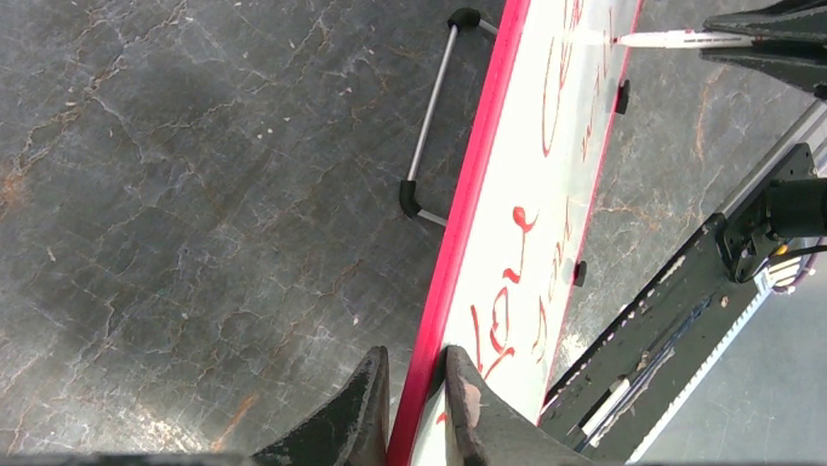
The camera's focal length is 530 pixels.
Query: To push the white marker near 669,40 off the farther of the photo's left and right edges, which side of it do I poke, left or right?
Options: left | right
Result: right
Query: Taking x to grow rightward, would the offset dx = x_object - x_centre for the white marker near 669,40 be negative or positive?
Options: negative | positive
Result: positive
